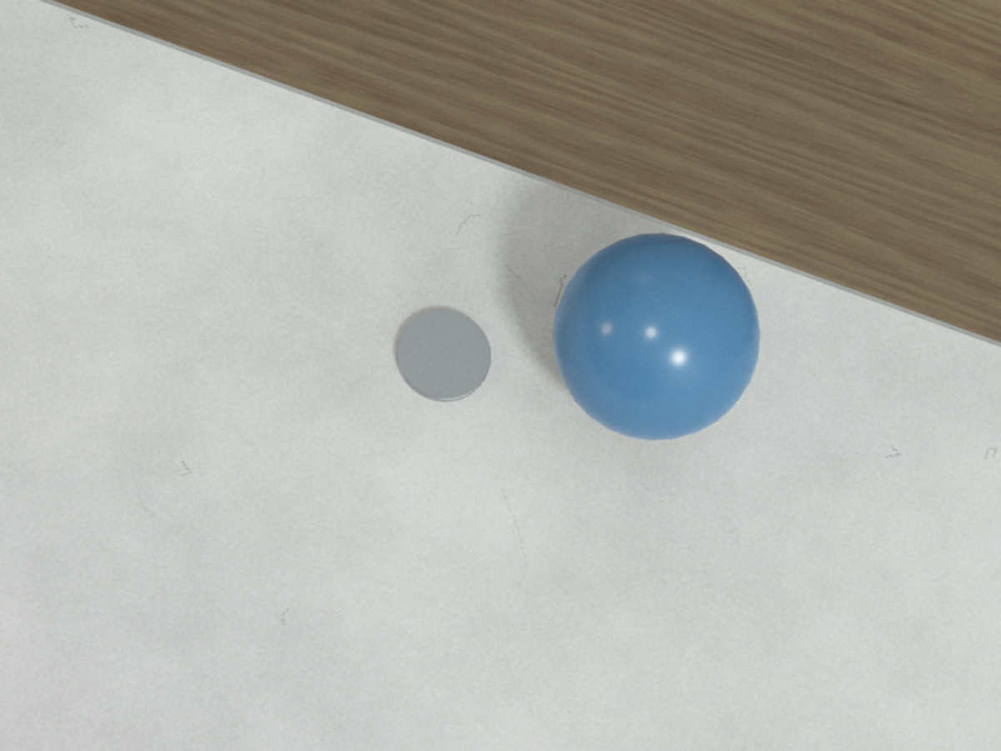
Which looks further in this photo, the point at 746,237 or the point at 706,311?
the point at 746,237

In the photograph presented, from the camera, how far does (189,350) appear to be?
53.9cm

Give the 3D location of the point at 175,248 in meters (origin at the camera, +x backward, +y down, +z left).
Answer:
(-0.546, -0.027, 0.069)

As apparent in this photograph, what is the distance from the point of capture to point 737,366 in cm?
51.8

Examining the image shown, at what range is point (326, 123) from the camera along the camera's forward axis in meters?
0.56

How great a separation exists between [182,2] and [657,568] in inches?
37.77

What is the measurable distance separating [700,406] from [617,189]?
930 mm

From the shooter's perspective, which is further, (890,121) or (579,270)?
(890,121)

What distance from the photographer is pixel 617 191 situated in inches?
56.69

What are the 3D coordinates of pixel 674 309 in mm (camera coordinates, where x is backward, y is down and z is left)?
(-510, -13, -35)

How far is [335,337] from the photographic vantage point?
1.786 ft

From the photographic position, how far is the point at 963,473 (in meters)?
0.55

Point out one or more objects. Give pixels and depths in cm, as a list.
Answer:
- coin [444,355]: 54.4 cm

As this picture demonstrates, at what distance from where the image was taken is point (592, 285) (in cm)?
51.8

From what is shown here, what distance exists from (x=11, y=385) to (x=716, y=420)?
146 millimetres

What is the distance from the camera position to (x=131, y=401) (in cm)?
53.4

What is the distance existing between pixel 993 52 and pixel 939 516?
99.3 cm
